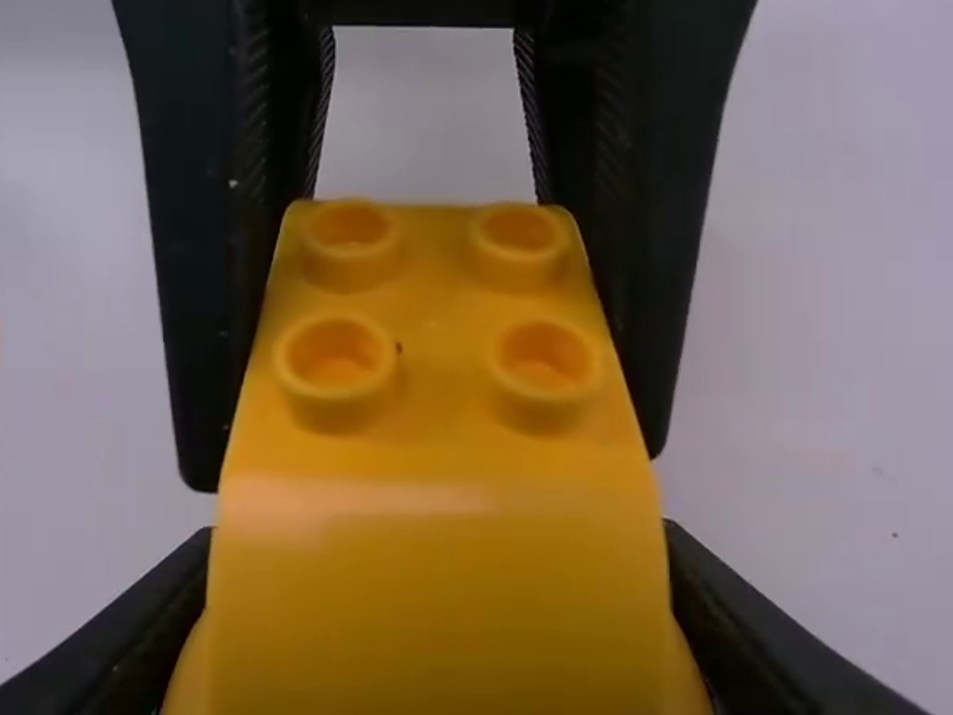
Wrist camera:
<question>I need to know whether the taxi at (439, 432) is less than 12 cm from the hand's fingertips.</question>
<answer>yes</answer>
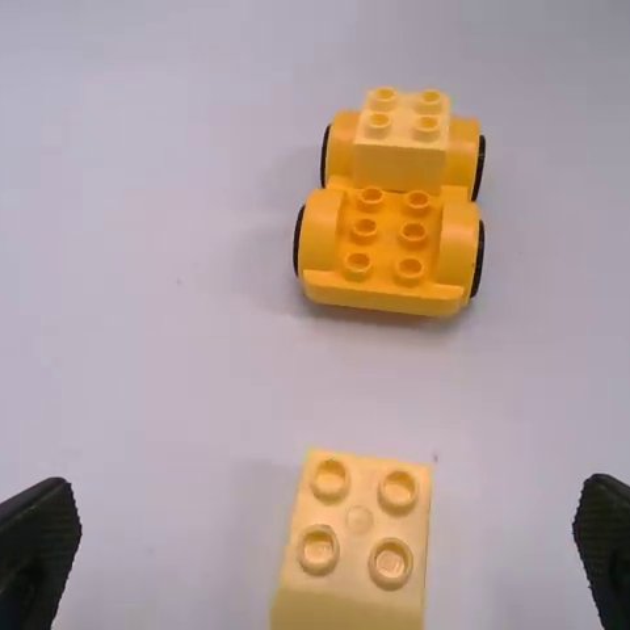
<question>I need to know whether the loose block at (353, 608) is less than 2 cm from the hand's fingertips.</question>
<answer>no</answer>
